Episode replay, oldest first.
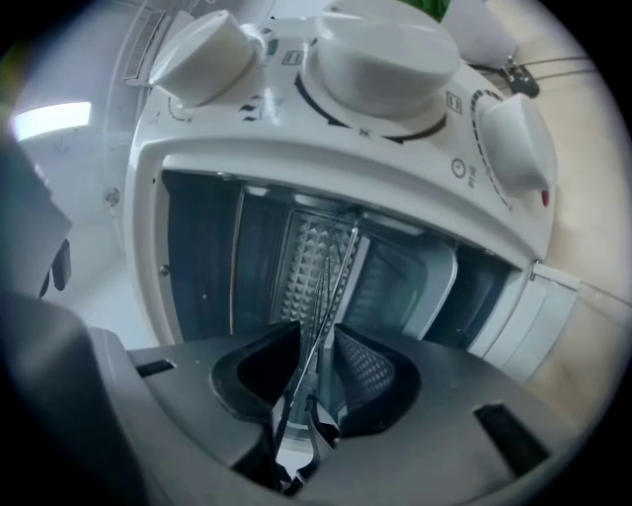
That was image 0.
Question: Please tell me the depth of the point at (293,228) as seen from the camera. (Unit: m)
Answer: Looking through the camera, the point at (293,228) is about 0.305 metres away.

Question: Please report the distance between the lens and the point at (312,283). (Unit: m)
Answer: The point at (312,283) is at a depth of 0.321 metres.

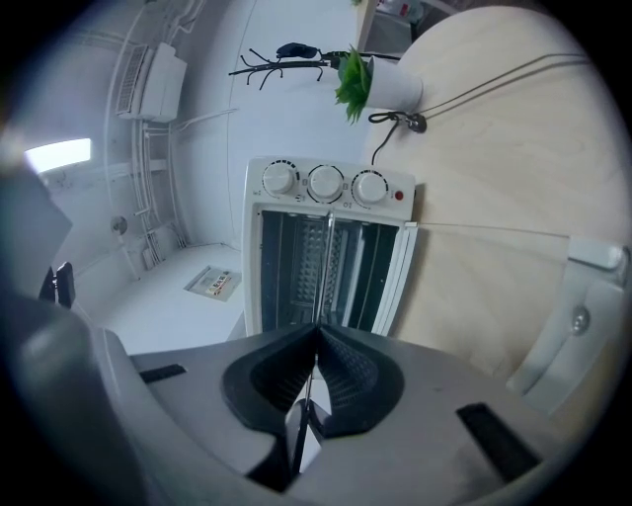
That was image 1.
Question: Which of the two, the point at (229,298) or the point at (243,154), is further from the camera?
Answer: Depth comparison of the point at (229,298) and the point at (243,154): the farther is the point at (243,154).

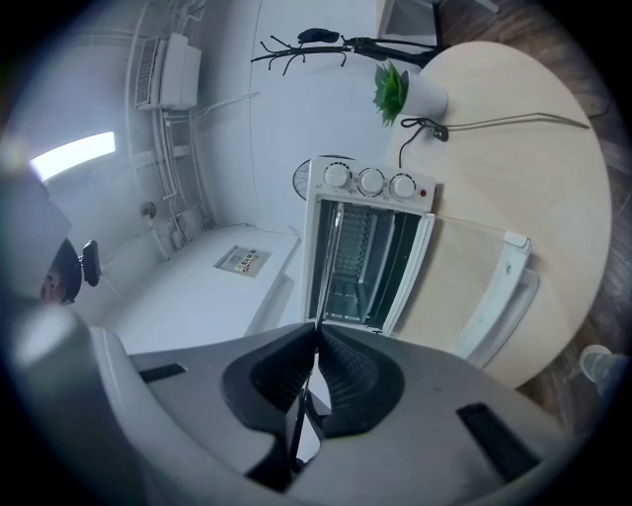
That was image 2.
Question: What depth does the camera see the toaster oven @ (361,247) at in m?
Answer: The toaster oven @ (361,247) lies at roughly 0.563 metres from the camera.

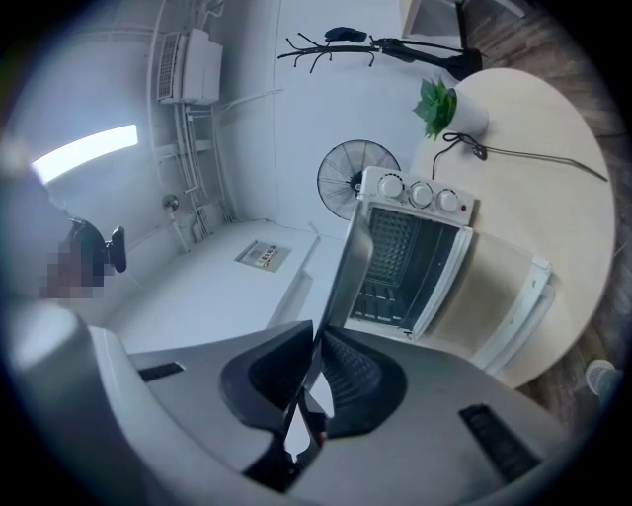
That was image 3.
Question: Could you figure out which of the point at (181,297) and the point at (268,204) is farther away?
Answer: In this photo, of the point at (181,297) and the point at (268,204), the more distant one is the point at (268,204).

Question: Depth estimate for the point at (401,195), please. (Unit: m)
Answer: From the viewpoint of this photo, the point at (401,195) is 0.267 metres away.

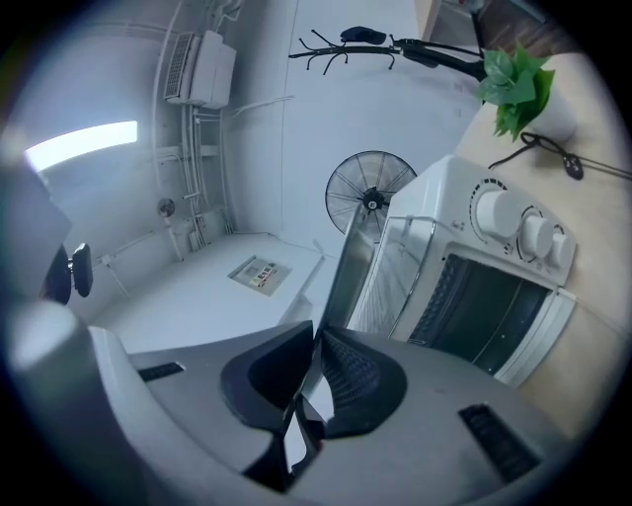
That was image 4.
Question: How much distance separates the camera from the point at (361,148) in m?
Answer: The point at (361,148) has a depth from the camera of 1.265 metres.

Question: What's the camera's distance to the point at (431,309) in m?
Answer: By my estimate, the point at (431,309) is 0.313 metres from the camera.

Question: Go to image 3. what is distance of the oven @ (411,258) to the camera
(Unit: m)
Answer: The camera's distance to the oven @ (411,258) comes out to 0.481 metres.

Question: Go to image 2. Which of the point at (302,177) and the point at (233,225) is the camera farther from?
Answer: Looking at the point at (302,177) and the point at (233,225), the one further back is the point at (233,225).

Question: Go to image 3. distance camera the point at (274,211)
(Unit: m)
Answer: The point at (274,211) sits 2.177 metres from the camera.

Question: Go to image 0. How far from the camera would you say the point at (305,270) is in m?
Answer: In camera coordinates, the point at (305,270) has a depth of 0.318 metres.

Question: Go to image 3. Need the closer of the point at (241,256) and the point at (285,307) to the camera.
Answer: For the point at (241,256) versus the point at (285,307), closer to the camera is the point at (285,307).

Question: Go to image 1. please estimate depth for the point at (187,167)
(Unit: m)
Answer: The point at (187,167) sits 1.505 metres from the camera.

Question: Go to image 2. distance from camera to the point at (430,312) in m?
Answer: In camera coordinates, the point at (430,312) has a depth of 0.230 metres.

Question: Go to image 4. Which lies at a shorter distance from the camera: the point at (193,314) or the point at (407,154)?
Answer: For the point at (193,314) versus the point at (407,154), closer to the camera is the point at (193,314).

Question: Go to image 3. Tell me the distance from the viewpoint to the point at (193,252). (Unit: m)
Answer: Measured from the camera, the point at (193,252) is 1.668 metres away.

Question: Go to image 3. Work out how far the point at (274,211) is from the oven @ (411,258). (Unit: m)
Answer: The Euclidean distance from the point at (274,211) to the oven @ (411,258) measures 2.040 metres.

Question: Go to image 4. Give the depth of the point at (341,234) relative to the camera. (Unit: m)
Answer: The distance between the lens and the point at (341,234) is 1.720 metres.

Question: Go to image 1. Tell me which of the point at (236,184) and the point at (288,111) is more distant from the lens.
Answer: Checking the point at (236,184) against the point at (288,111), the farther from the camera turns out to be the point at (236,184).

